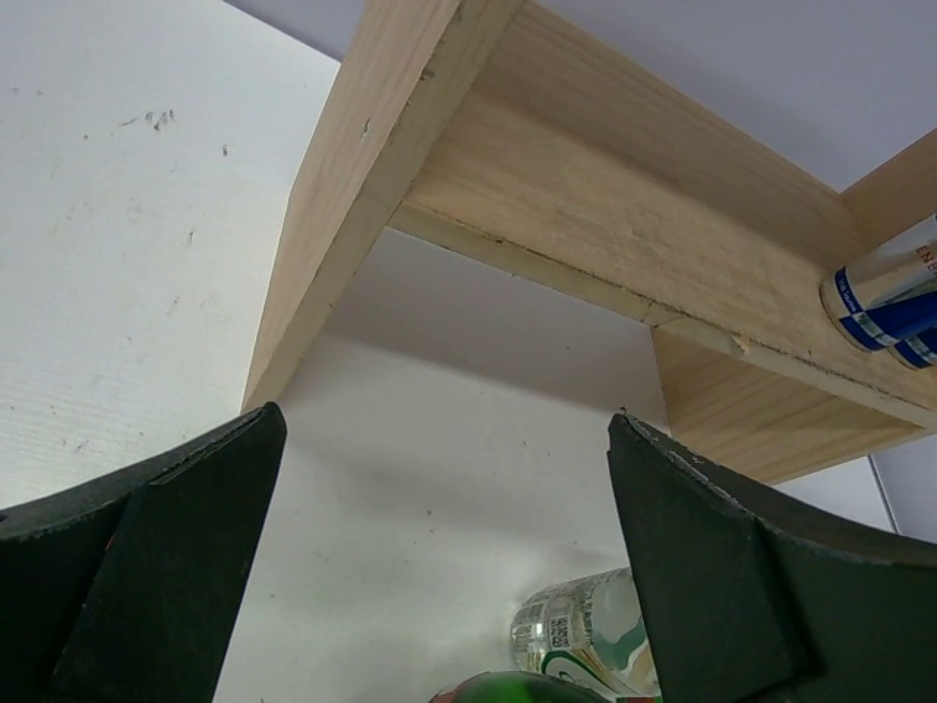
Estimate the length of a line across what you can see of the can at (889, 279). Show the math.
Actual span ≈ 4.9 cm
Edge pixels: (874, 252), (919, 331)
Span in the image = √((919 - 874)² + (331 - 252)²) = 91 px
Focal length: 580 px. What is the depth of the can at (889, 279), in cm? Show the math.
Depth = focal length × actual span / span in the image = 580 × 4.9 / 91 = 31.2 cm
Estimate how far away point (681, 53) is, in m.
0.519
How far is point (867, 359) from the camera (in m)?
0.329
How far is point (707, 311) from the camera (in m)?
0.266
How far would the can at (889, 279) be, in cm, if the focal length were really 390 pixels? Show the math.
Depth = focal length × actual span / span in the image = 390 × 4.9 / 91 = 21.0 cm
